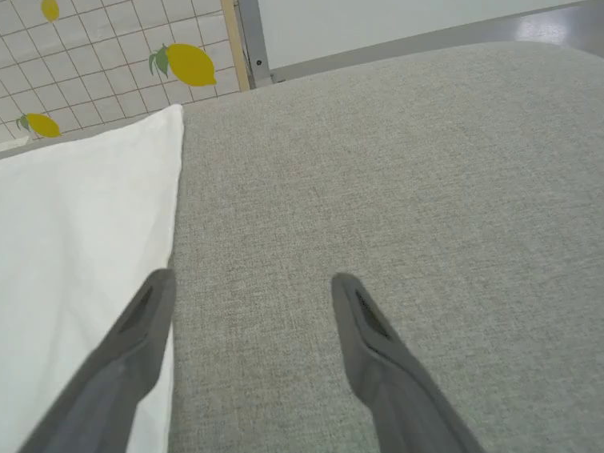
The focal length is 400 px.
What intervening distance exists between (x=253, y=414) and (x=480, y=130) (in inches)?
7.68

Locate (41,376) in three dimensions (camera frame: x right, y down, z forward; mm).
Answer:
(-103, 60, 140)

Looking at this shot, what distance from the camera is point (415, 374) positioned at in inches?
3.04

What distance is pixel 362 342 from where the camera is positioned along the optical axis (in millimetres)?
85

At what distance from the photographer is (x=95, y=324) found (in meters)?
0.15

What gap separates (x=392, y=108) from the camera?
0.26 meters

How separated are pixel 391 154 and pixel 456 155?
32 mm

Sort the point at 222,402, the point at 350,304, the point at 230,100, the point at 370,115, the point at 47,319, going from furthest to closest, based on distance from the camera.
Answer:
the point at 230,100, the point at 370,115, the point at 47,319, the point at 222,402, the point at 350,304

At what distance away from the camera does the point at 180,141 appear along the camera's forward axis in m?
0.26

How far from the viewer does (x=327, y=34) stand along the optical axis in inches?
36.82

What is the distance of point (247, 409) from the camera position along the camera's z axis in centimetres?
13.0

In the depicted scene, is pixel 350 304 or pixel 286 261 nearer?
pixel 350 304

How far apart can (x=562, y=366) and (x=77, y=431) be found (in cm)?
14.7

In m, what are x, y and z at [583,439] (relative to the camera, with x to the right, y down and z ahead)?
(0.083, 0.063, 0.124)

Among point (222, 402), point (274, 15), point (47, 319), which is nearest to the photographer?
point (222, 402)

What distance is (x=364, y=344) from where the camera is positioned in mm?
85

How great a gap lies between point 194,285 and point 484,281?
0.383ft

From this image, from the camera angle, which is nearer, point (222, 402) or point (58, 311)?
point (222, 402)

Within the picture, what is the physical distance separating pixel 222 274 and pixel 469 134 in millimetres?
157

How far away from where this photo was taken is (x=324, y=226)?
188mm

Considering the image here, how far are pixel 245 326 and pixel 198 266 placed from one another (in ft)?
0.13

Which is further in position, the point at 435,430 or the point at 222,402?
the point at 222,402

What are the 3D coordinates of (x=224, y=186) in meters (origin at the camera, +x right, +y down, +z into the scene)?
(-0.043, -0.022, 0.218)
